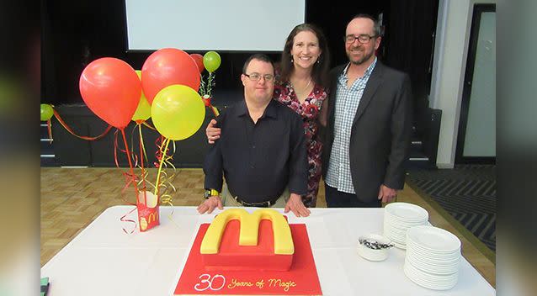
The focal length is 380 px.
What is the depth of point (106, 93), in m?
1.24
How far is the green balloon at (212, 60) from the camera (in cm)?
397.1
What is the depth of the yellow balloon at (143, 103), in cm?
148.5
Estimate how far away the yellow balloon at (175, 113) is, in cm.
125.7
